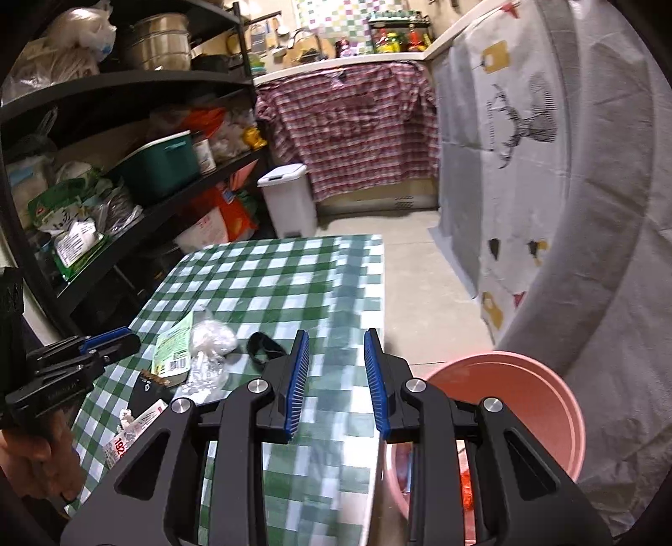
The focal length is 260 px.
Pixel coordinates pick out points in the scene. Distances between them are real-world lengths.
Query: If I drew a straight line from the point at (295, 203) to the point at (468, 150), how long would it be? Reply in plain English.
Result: The real-world distance between the point at (295, 203) and the point at (468, 150) is approximately 731 millimetres.
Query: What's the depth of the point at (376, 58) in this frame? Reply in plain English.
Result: The camera sees the point at (376, 58) at a depth of 835 millimetres.
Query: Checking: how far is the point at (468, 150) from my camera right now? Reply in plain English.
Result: From where the picture was taken, the point at (468, 150) is about 610 millimetres away.
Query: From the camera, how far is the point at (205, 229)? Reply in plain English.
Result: The camera's distance to the point at (205, 229) comes out to 748 millimetres.
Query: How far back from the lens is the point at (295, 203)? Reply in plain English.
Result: Judging by eye, the point at (295, 203) is 1083 millimetres from the camera.
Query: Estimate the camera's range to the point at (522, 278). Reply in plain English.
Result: The point at (522, 278) is at a depth of 437 millimetres.
